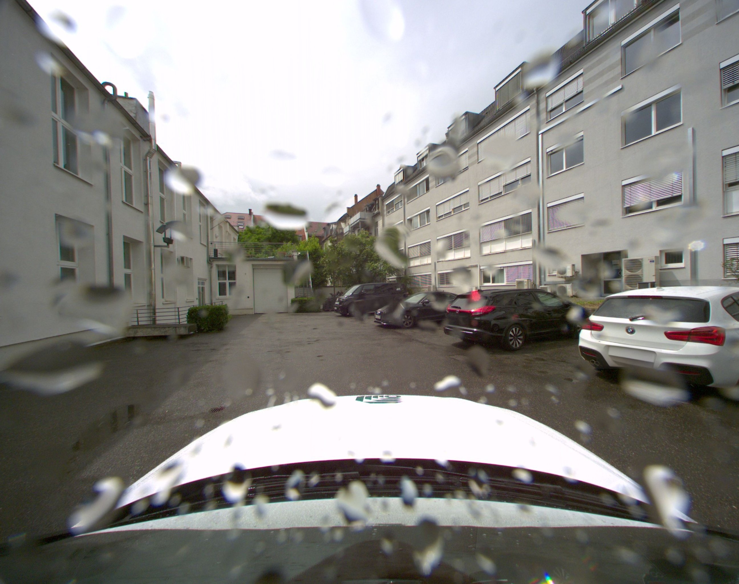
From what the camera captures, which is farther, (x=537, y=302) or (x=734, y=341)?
(x=537, y=302)

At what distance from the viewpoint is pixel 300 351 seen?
6.83 metres

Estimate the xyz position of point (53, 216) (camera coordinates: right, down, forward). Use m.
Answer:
(-7.78, -1.76, 6.69)

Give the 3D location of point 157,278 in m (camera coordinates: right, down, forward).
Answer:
(-9.37, -0.50, 11.95)

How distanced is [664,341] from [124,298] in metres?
13.7

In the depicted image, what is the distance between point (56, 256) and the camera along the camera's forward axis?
6752 millimetres

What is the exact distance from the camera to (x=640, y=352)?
3.82 m

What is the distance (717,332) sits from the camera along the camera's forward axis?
3.39m

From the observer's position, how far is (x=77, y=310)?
7543mm

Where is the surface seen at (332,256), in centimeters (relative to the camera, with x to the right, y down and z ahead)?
(-426, -337, 2781)

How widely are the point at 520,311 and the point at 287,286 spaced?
17.3 meters

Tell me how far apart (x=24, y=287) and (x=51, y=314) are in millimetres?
910

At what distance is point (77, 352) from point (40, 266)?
2228 mm

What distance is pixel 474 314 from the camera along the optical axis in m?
6.54

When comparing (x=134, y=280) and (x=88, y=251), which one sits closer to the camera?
(x=88, y=251)

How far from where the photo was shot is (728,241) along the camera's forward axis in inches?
382

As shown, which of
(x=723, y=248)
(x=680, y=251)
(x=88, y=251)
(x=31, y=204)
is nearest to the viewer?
(x=31, y=204)

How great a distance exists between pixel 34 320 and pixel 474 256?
21337 mm

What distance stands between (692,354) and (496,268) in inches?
651

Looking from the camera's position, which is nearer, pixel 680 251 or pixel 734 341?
pixel 734 341

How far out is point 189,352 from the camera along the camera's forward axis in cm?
703

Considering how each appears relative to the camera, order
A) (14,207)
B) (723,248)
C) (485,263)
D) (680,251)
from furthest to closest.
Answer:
(485,263) → (680,251) → (723,248) → (14,207)

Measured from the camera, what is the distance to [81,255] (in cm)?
802
